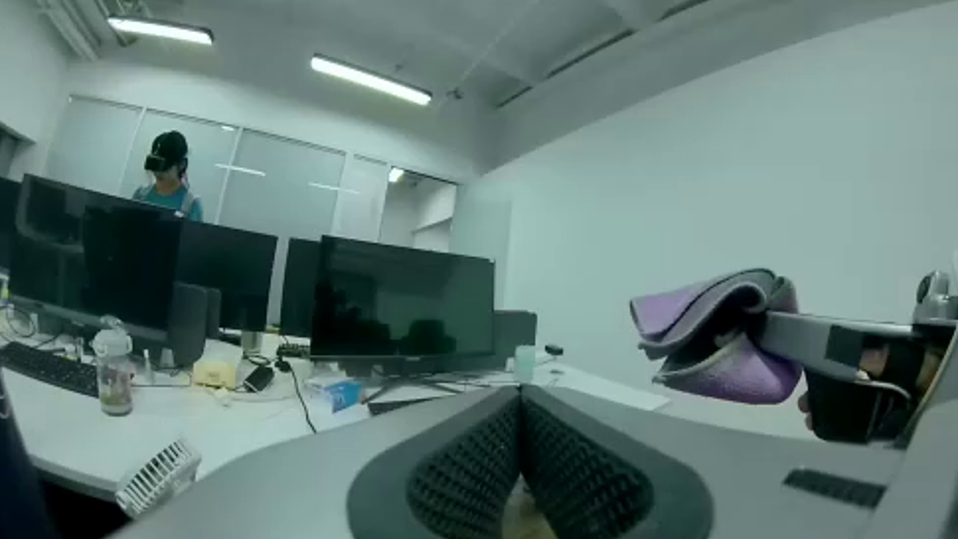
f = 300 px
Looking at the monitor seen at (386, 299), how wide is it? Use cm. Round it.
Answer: About 37 centimeters
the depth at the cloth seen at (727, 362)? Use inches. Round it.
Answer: About 6 inches
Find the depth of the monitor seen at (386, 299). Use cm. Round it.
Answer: About 91 centimeters
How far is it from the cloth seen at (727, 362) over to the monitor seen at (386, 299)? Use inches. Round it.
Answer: About 37 inches
